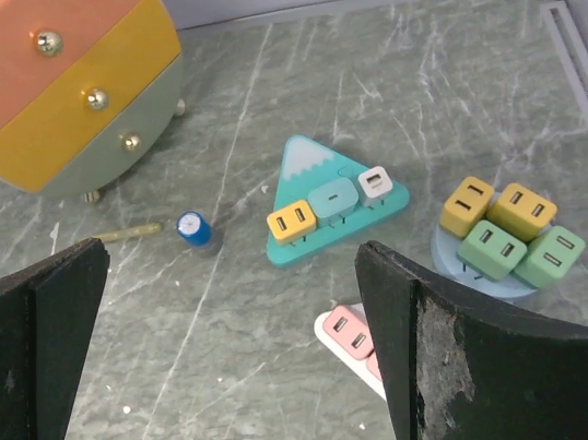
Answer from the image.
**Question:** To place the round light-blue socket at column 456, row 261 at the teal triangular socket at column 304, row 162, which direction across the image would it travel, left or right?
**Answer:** left

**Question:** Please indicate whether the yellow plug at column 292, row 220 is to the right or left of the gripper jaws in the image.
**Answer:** right

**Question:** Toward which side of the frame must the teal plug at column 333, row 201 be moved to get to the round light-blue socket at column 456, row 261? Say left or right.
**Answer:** right

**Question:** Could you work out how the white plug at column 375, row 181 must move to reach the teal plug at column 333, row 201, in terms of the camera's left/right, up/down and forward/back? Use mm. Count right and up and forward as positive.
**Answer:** [-39, -18, -7]

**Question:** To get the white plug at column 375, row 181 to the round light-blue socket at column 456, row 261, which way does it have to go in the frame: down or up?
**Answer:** down

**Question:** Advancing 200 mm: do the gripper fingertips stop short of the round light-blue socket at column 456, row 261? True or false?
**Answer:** false

